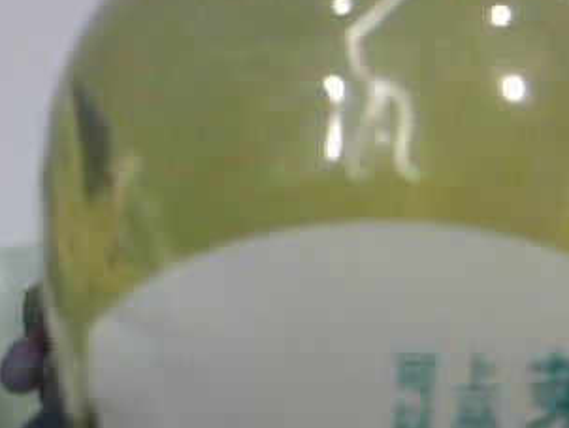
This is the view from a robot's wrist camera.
Between point x=2, y=278 and point x=6, y=200, which is nearer the lens? Tell me briefly.
Pretty sure it's point x=2, y=278.
